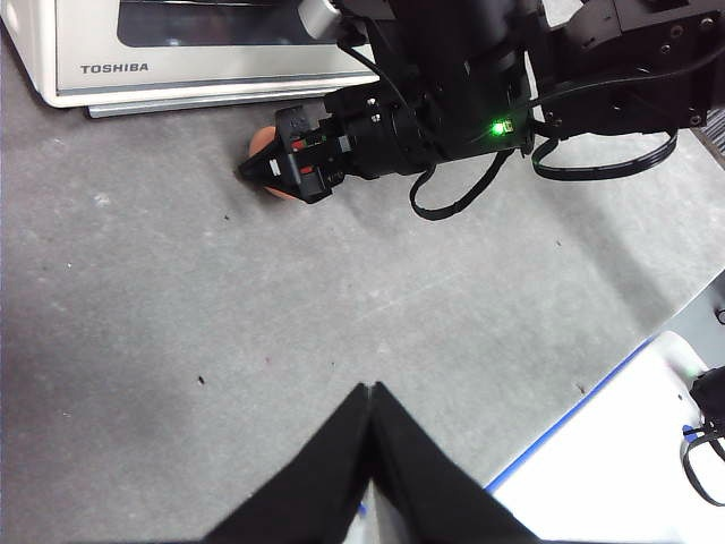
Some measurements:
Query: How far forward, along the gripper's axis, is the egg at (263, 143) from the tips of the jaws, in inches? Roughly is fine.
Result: 11
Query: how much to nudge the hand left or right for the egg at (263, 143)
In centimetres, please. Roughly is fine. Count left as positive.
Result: 8
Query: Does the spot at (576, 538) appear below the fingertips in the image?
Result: yes
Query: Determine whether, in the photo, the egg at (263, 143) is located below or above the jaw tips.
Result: above
